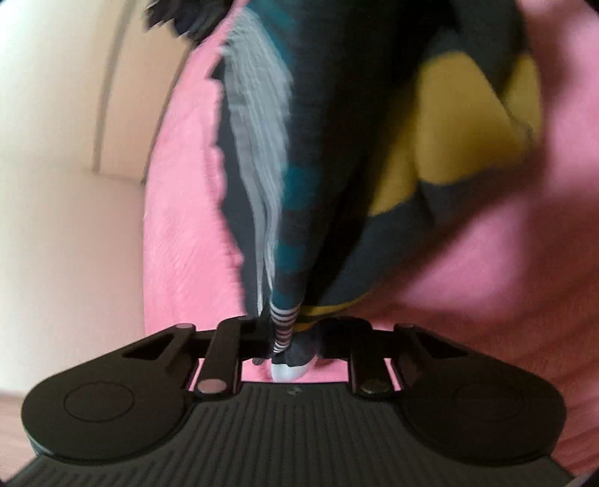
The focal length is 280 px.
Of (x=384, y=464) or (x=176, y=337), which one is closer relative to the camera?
(x=384, y=464)

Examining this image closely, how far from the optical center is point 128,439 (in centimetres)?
4.0

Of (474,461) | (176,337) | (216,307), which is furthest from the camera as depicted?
(216,307)

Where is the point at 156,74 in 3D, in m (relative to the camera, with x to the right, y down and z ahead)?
(-0.648, -0.789, 0.941)

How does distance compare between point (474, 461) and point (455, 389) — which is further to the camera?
point (455, 389)

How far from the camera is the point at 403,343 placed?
0.268ft

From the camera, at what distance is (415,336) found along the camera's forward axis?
0.084 meters

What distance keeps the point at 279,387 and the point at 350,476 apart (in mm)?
31

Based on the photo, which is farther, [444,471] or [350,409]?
[350,409]

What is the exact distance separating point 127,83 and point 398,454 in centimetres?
145.8

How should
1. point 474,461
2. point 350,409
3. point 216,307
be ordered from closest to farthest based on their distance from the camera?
point 474,461 → point 350,409 → point 216,307

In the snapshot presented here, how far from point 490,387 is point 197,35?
96.8 cm

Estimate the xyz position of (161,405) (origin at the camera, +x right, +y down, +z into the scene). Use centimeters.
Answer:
(-3.3, 3.7, 5.3)

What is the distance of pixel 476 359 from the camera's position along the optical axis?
0.066 m

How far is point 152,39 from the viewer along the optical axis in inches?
30.44

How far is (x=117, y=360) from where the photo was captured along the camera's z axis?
2.54 inches

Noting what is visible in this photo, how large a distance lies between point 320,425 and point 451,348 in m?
0.051

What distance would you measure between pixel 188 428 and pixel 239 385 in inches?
0.80

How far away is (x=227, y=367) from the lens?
0.072 meters

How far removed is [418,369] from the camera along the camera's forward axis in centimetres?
6.7

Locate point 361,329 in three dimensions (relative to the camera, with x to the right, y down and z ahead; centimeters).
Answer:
(2.2, 2.8, 9.7)

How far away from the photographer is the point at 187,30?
1.967ft
